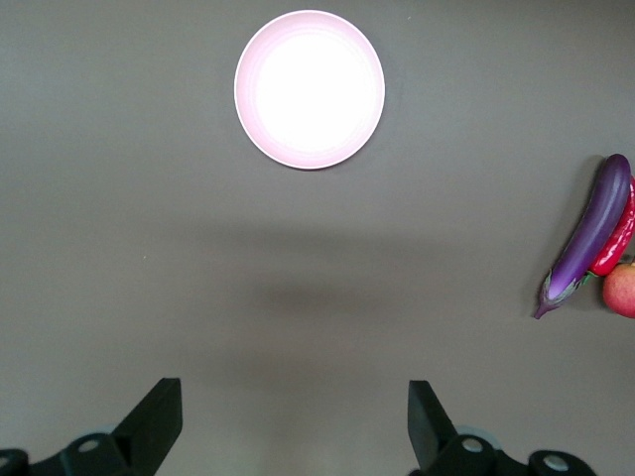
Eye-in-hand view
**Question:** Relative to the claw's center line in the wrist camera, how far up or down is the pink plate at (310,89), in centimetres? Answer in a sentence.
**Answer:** In the gripper's frame, the pink plate at (310,89) sits relative to its pointing line, up or down, at 23.7 cm up.

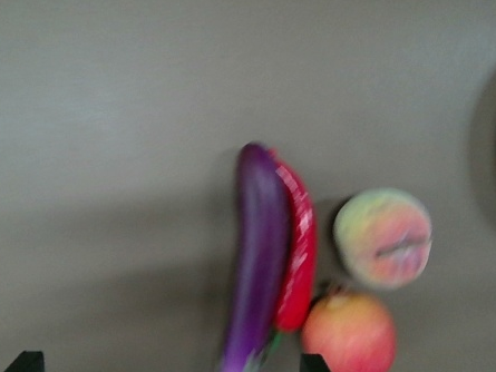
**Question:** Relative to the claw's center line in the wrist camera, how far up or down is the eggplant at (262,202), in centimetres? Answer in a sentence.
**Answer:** In the gripper's frame, the eggplant at (262,202) sits relative to its pointing line, up or down, at 4.3 cm up.

